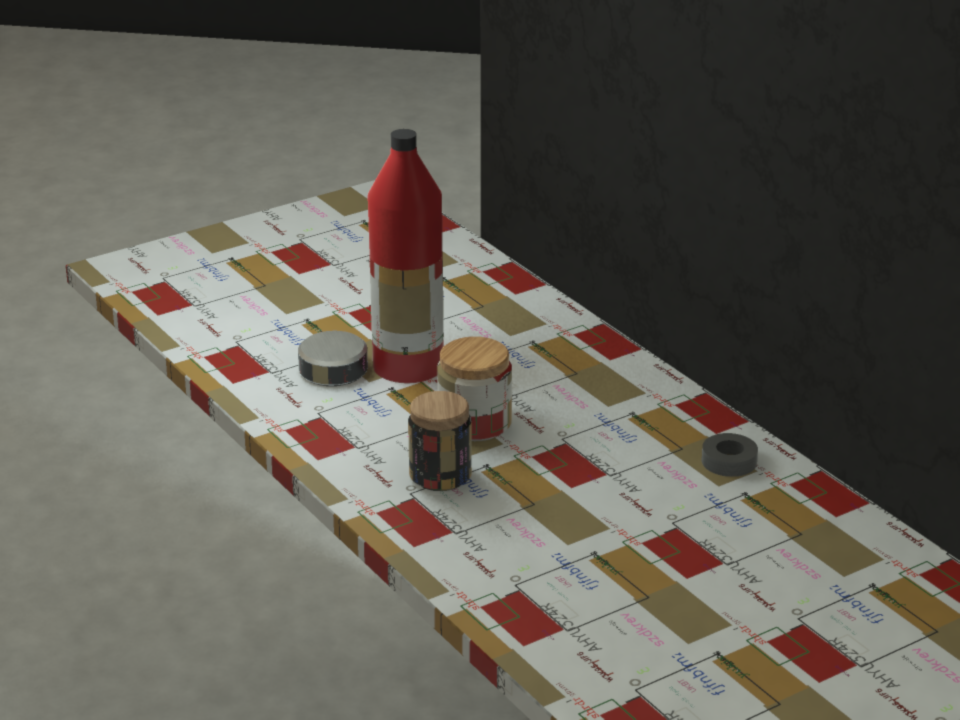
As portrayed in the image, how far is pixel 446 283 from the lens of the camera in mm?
2803

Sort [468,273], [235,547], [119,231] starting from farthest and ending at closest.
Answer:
[119,231]
[235,547]
[468,273]

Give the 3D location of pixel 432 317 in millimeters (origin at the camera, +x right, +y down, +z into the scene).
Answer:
(-57, -51, 2546)

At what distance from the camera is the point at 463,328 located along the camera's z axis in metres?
2.696

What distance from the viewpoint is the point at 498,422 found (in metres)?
2.452

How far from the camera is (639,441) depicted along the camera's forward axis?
96.83 inches

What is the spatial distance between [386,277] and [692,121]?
1.588ft

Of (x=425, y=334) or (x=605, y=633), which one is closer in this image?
(x=605, y=633)

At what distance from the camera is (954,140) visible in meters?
2.322

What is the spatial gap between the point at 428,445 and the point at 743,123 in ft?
2.039

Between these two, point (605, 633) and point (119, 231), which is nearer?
point (605, 633)

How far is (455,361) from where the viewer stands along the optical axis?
7.960ft

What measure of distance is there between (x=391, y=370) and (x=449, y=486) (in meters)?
0.258

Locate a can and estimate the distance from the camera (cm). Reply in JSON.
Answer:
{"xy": [332, 358], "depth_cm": 255.9}

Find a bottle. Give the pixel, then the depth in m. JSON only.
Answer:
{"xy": [406, 265], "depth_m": 2.496}

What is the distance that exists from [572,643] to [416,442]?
0.333m

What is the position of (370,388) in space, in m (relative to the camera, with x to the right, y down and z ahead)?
(-0.133, 0.035, 2.566)

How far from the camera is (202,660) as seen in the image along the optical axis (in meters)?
3.572

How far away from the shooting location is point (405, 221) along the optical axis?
2467mm
